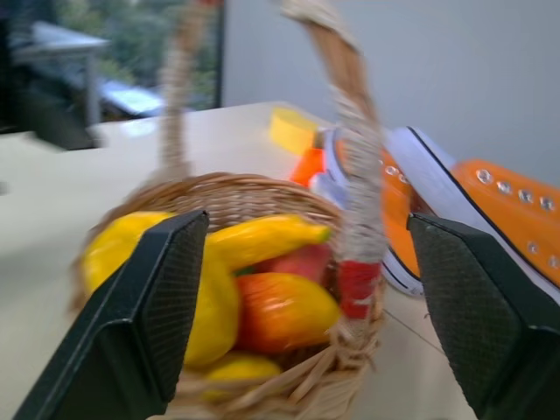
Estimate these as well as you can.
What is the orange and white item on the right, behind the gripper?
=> a sneaker
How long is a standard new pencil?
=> about 19 cm
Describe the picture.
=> A gripper reaches toward a wicker basket of yellow and red fruit on a light table, with orange and white shoes behind it.
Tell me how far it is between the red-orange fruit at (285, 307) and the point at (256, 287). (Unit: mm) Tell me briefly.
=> Straight line: 24 mm.
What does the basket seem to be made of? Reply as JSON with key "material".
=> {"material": "wicker"}
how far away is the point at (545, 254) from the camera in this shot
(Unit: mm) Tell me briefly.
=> Estimated at 301 mm.
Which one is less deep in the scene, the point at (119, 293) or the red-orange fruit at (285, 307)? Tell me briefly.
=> The point at (119, 293) is nearer.
